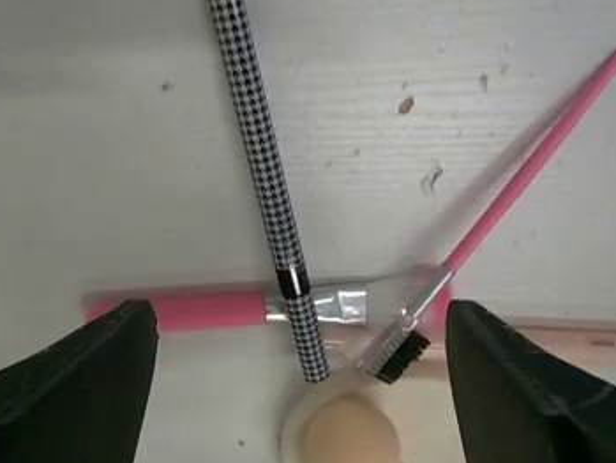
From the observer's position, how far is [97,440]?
11.3cm

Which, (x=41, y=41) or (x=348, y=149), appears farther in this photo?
(x=348, y=149)

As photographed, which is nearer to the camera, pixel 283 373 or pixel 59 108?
pixel 59 108

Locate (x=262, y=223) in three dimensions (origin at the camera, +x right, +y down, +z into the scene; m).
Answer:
(-0.015, -0.002, 0.222)

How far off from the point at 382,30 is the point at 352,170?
0.044 meters

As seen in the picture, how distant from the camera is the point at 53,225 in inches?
8.37

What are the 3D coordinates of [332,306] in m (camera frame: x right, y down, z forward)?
(0.009, 0.026, 0.238)

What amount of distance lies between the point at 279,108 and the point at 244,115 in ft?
0.038

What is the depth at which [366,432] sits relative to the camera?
23.6cm

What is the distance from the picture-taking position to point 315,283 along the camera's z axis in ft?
0.778

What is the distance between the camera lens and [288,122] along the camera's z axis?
0.205m

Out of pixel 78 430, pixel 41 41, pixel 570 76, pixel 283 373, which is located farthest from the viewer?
pixel 283 373

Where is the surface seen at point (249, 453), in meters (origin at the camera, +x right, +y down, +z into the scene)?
(-0.023, 0.089, 0.277)

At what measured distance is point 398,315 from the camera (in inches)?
9.36

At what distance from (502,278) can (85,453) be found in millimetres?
174

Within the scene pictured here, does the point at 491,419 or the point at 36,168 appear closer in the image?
the point at 491,419

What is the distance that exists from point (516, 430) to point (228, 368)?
0.561 ft

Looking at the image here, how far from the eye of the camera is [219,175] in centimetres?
21.1

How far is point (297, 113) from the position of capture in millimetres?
203

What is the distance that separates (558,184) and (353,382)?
0.098 metres

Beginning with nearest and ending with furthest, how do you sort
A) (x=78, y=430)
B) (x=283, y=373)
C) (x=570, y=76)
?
(x=78, y=430) → (x=570, y=76) → (x=283, y=373)

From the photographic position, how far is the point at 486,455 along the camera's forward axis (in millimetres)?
111

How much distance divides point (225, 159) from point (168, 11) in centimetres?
4.6
